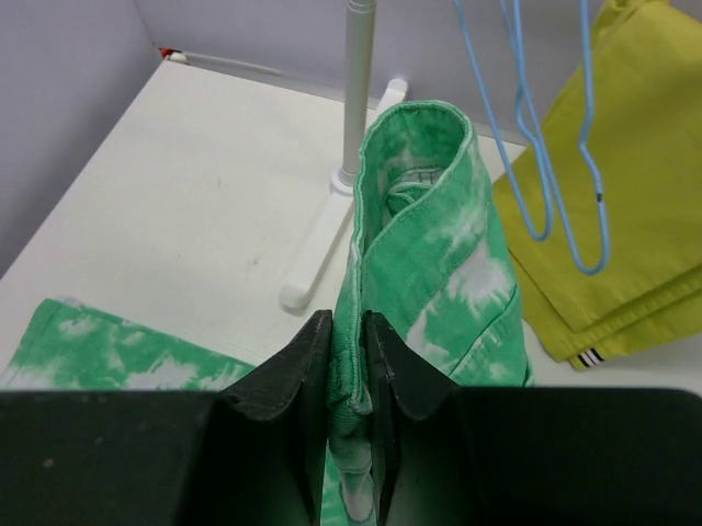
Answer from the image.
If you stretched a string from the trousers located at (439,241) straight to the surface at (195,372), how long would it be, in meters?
It's about 0.364 meters.
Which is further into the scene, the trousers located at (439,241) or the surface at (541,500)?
The trousers located at (439,241) is more distant.
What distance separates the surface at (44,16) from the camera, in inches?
Roughly 20.2 inches.
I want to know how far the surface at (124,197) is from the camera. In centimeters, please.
Depth: 56.7 centimeters.
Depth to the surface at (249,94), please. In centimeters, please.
Maybe 64.6 centimeters.
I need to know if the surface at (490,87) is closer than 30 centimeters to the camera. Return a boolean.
false
